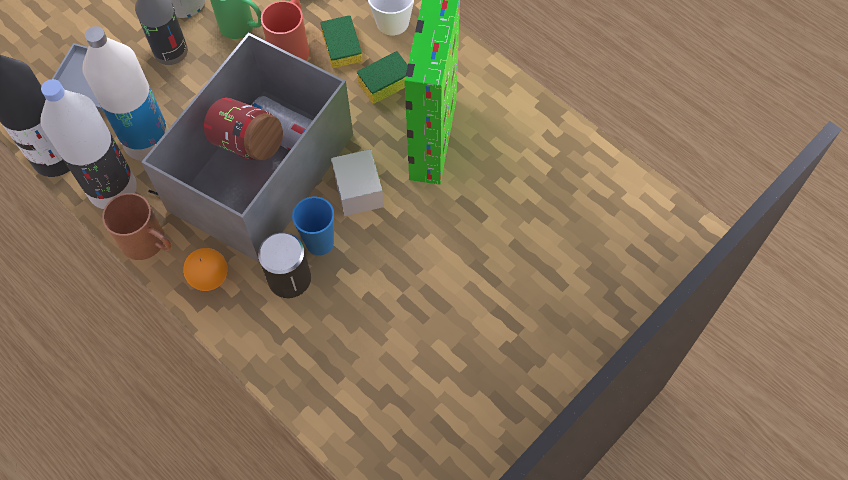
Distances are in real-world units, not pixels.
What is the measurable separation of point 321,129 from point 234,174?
21.2cm

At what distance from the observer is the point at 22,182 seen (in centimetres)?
271.8

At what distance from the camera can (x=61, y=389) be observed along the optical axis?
8.057ft

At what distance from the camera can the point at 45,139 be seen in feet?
5.498

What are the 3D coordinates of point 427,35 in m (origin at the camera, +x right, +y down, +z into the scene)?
(0.005, -0.317, 1.524)

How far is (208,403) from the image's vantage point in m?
2.436

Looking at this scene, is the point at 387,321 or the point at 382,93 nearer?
the point at 387,321

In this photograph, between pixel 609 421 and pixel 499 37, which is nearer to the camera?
pixel 609 421

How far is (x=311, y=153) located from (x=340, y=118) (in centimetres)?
9.0

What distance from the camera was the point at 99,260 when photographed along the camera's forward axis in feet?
8.566

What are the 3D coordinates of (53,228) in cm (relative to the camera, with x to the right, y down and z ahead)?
(-100.0, -3.1, 265.4)

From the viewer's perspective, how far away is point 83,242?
103.74 inches

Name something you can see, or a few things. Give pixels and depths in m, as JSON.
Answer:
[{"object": "mug", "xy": [130, 219], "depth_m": 1.716}, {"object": "box", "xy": [431, 88], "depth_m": 1.494}]

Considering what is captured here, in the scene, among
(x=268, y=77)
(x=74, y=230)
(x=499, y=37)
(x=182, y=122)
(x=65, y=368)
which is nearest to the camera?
(x=182, y=122)

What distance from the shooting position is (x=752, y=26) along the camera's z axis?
292.8cm

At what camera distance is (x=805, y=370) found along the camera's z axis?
2458 millimetres

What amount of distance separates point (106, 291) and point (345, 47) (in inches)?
43.59

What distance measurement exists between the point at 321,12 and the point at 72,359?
116.1 centimetres
